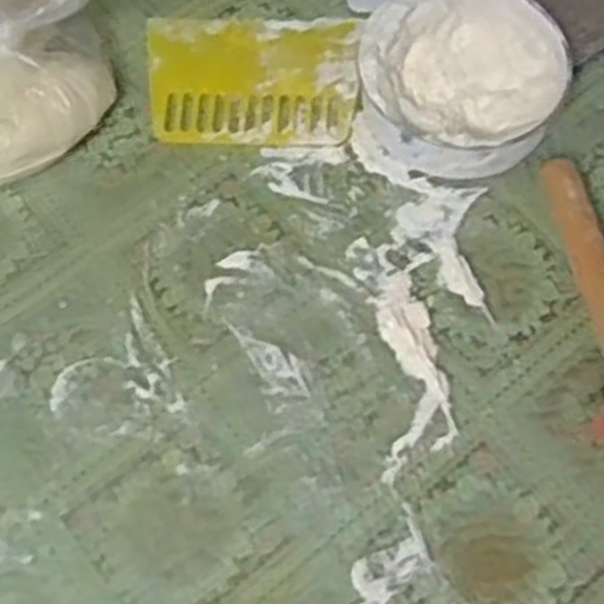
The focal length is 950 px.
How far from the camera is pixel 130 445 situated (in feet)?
1.95

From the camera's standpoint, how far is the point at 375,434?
1.942ft

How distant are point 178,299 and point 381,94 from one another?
19.1cm

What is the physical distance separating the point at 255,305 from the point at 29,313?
150 millimetres

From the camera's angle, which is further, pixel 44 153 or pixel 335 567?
pixel 44 153

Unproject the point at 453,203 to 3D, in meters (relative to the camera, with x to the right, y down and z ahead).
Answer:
(0.103, -0.067, 0.646)

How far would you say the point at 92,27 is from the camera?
719mm

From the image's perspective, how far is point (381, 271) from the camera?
63.2 cm

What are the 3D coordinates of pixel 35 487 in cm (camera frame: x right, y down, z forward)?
(-16.2, 11.2, 58.5)

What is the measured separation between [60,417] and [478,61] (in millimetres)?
377

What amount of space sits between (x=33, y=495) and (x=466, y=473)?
0.26 metres

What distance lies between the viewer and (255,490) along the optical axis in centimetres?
58.4

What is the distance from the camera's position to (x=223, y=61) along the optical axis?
0.70 metres

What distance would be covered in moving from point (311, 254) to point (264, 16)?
21.4 cm

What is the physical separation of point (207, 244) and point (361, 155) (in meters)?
0.13

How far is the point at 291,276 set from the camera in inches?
24.87

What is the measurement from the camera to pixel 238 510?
58.0 cm

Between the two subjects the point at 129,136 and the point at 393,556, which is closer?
the point at 393,556

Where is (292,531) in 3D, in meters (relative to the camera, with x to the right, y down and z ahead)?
(-0.006, 0.133, 0.573)

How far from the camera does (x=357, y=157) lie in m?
0.67

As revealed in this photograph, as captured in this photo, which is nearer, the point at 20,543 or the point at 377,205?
the point at 20,543
